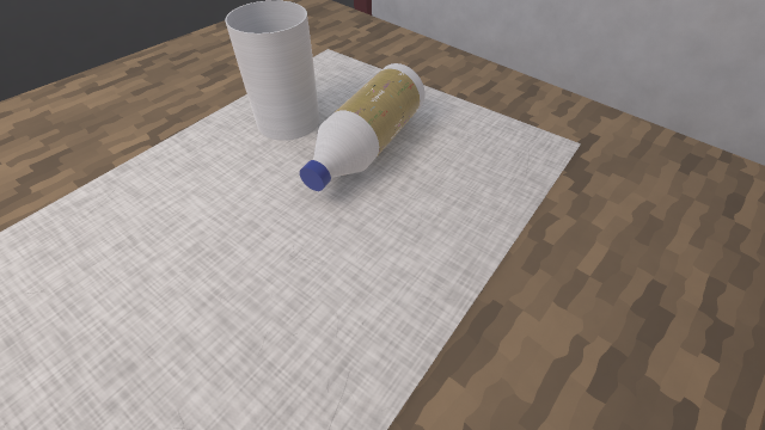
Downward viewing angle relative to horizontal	48°
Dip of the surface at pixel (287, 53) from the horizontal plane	89°
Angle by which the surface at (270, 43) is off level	90°
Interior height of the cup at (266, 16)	13cm
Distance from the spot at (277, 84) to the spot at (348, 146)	12cm
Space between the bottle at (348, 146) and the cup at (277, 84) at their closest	4cm
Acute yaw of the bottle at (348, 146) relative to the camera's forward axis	30°
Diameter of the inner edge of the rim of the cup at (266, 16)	8cm
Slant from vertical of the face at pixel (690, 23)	0°
